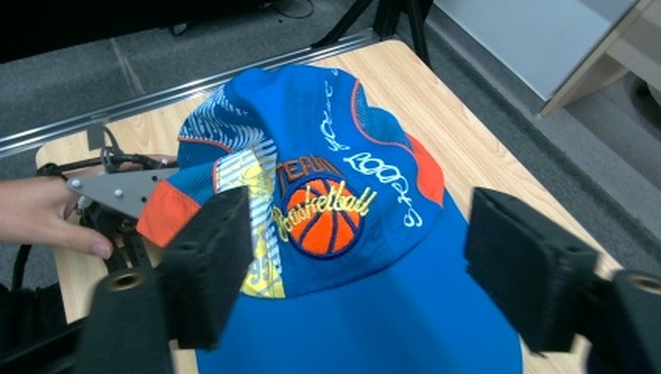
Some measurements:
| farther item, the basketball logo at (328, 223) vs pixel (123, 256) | pixel (123, 256) |
